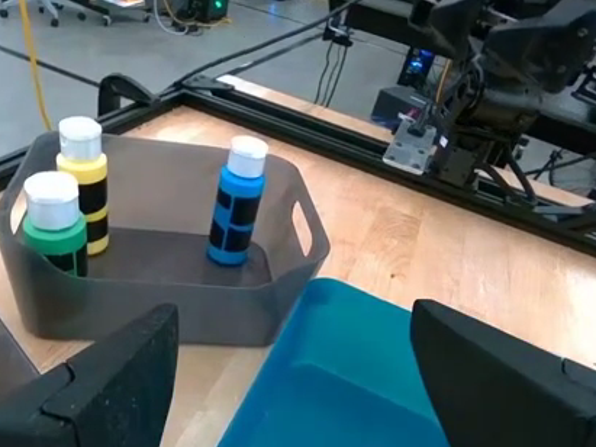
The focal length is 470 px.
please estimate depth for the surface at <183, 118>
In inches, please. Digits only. 23.7
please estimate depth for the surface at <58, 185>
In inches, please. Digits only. 9.4
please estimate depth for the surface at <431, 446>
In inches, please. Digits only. 11.4
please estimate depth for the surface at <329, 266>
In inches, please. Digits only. 16.5
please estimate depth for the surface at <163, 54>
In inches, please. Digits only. 143.1
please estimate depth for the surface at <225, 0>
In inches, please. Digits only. 192.8
